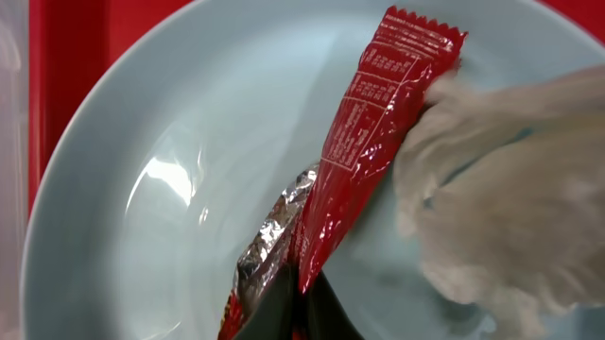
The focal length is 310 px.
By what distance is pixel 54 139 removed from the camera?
0.297 feet

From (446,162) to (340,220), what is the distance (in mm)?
34

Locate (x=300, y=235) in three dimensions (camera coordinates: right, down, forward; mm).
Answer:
(-1, 18, 83)

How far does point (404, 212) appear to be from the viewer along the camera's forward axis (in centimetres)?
9.1

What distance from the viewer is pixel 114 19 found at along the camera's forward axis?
10.4 centimetres

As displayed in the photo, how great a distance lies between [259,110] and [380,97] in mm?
41

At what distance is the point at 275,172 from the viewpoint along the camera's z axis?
0.102m

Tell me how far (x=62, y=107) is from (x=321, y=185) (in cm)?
8.3

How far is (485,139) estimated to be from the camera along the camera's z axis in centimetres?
8.2

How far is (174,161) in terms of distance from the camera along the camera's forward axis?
0.099 meters

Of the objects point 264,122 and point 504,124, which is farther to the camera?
point 264,122

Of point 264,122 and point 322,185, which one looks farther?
point 264,122

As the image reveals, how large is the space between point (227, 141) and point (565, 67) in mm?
103

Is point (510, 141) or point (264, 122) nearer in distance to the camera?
point (510, 141)

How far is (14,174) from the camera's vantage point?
0.100 metres

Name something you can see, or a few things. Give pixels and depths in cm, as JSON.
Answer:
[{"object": "pale blue plate", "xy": [142, 179], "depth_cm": 9.7}, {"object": "red sachet wrapper", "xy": [364, 142], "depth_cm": 8.1}, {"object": "crumpled white tissue", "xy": [500, 208], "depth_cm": 8.1}]

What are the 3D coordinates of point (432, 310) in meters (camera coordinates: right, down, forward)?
(0.039, 0.043, 0.093)

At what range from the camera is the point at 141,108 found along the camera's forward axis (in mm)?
94
